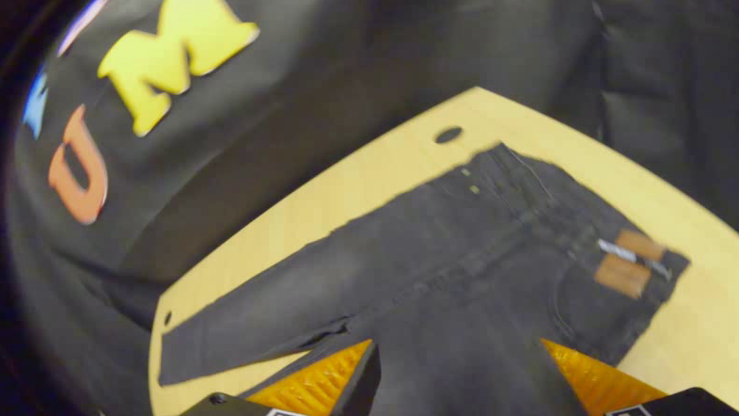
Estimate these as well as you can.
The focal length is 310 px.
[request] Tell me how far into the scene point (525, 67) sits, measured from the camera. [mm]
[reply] 560
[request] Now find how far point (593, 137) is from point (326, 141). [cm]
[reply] 75.8
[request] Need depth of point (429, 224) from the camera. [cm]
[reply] 33.7
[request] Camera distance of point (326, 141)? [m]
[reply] 0.627
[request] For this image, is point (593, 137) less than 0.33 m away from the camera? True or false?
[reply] False
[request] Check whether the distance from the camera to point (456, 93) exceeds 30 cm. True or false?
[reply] True
